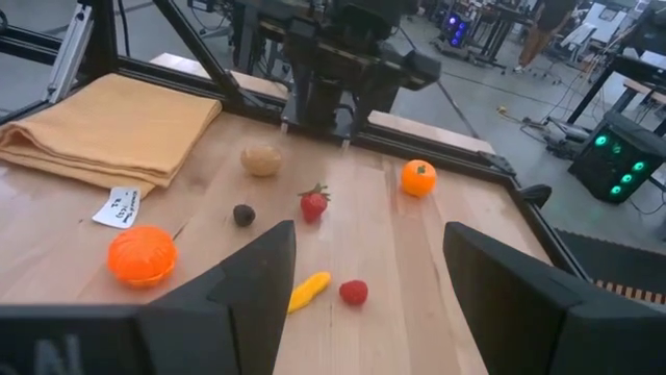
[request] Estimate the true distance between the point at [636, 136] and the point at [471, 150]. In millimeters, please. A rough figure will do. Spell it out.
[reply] Three thousand seventy-nine millimetres
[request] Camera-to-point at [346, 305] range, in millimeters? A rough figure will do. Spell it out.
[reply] Three hundred twenty-four millimetres
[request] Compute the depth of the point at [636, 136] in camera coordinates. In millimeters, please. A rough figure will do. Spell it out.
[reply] Two thousand seven hundred forty-six millimetres
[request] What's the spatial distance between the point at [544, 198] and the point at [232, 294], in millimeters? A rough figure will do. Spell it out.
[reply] Six hundred forty millimetres
